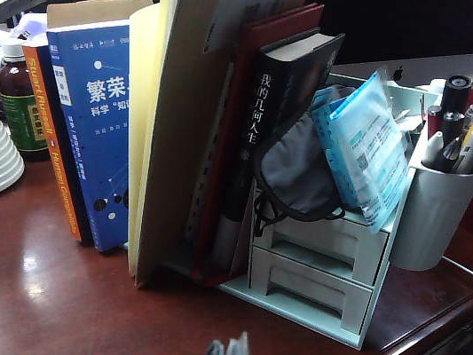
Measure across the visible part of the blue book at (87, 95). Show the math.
Actual size: about 18.3 cm
Edges: (87, 25), (87, 210)
Size in pixels = 210 - 25 = 185 px
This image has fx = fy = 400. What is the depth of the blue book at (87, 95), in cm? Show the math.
Depth = focal length * actual size / size in pixels = 400 * 18.3 / 185 = 39.6 cm
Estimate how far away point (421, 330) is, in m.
0.40
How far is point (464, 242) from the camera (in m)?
0.53
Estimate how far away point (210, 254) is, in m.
0.43
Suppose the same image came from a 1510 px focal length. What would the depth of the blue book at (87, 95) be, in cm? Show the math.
Depth = focal length * actual size / size in pixels = 1510 * 18.3 / 185 = 149.4 cm
